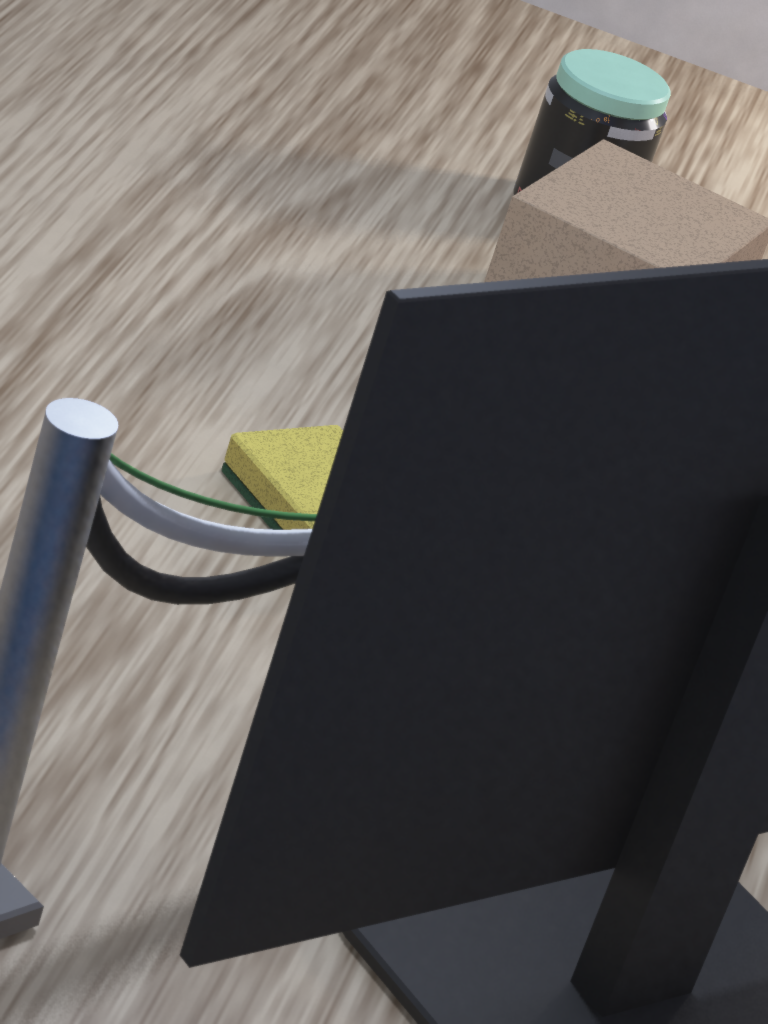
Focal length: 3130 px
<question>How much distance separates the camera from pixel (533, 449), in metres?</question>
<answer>1.20 m</answer>
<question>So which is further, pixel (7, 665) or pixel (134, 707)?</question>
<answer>Pixel (134, 707)</answer>
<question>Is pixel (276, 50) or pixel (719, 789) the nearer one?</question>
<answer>Pixel (719, 789)</answer>
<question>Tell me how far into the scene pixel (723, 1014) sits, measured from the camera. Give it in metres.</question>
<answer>1.45 m</answer>
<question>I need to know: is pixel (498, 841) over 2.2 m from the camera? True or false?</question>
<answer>False</answer>
